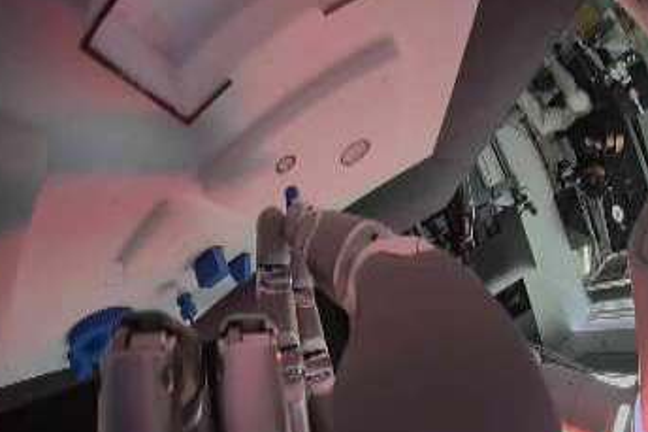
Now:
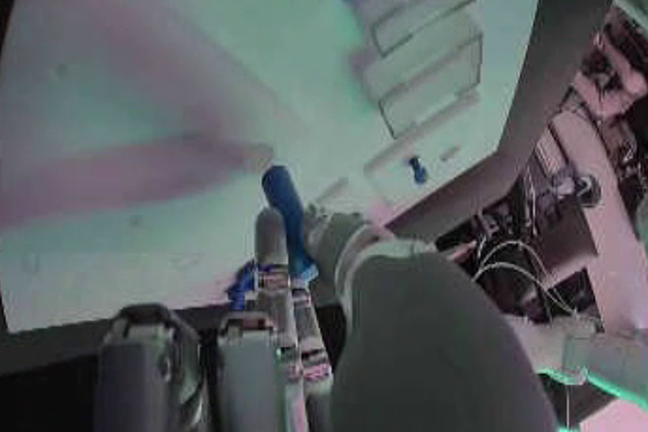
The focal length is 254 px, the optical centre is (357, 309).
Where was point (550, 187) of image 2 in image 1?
[490, 199]
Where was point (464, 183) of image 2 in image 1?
[391, 197]
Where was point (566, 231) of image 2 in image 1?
[504, 242]
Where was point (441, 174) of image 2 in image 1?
[352, 185]
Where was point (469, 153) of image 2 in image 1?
[394, 156]
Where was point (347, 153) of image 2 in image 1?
[147, 165]
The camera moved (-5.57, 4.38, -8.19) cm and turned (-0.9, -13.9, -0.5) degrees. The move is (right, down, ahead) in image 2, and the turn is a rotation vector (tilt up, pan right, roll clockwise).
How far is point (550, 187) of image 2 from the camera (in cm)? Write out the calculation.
Same point in image 1: (490, 199)
Lens distortion: too large to triangulate
Depth by eye ≈ 119.1 cm
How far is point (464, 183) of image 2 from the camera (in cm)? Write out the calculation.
Same point in image 1: (391, 197)
Lens distortion: too large to triangulate
Depth by eye ≈ 36.4 cm
